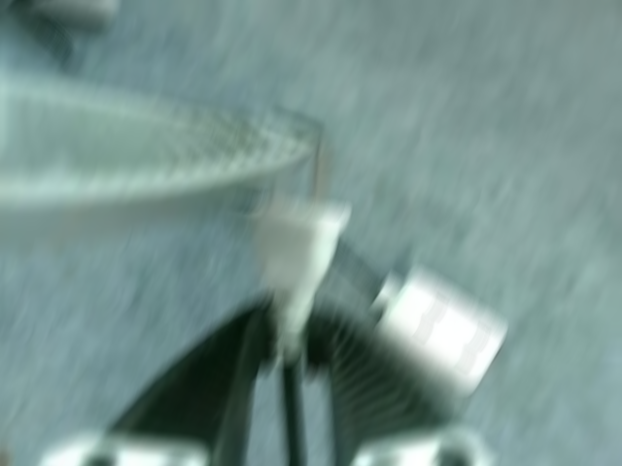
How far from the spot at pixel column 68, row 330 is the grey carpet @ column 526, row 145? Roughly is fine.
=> around 258 mm
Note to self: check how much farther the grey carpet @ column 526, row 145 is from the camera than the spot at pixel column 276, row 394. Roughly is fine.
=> around 41 mm
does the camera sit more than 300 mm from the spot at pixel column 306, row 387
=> no
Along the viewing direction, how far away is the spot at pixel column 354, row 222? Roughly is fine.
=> around 231 mm
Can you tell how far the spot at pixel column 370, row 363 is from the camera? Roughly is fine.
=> around 101 mm
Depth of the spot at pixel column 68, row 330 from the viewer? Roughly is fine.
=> around 215 mm
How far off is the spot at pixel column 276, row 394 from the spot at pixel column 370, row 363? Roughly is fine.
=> around 118 mm
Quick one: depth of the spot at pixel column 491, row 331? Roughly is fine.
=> around 195 mm
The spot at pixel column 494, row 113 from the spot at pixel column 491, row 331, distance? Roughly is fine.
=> around 128 mm
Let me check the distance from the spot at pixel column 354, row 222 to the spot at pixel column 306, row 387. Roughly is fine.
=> around 85 mm
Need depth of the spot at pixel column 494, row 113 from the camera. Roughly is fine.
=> around 252 mm
